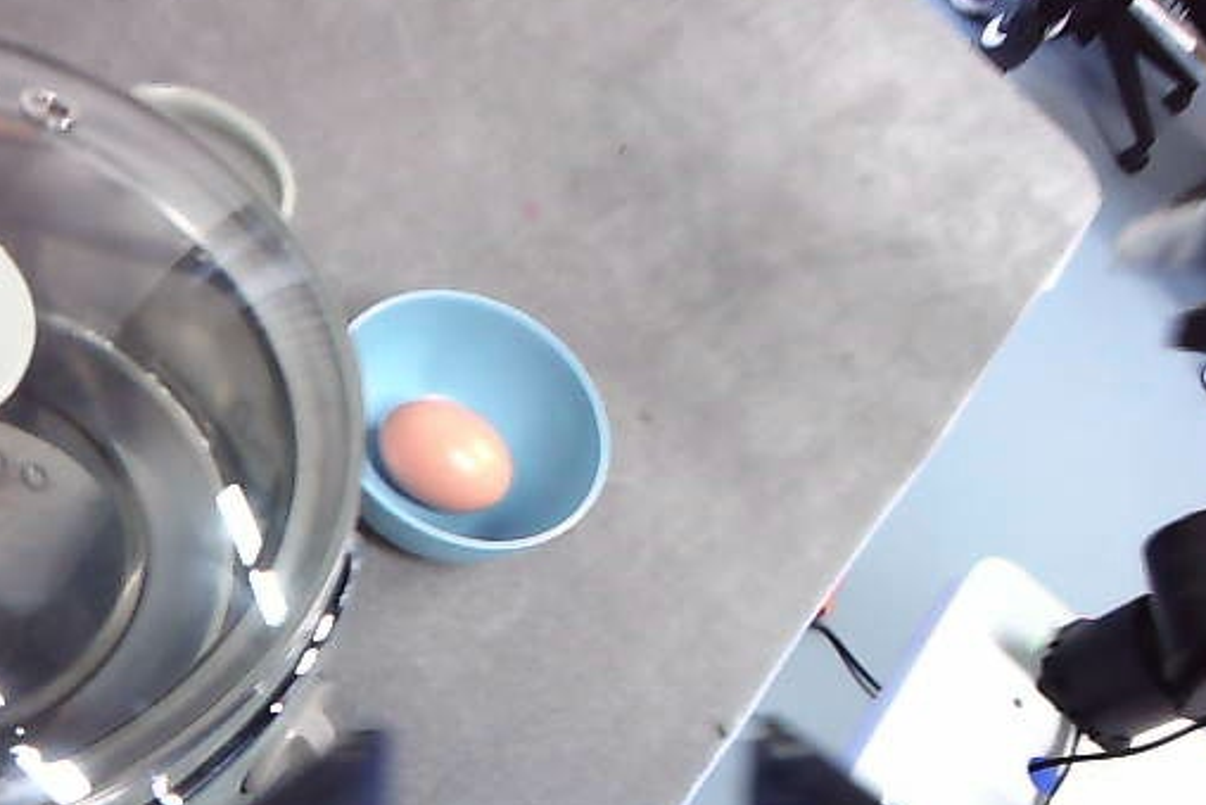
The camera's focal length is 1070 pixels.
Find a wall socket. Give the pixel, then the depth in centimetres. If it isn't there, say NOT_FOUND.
NOT_FOUND
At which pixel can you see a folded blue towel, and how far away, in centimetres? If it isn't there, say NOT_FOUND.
NOT_FOUND
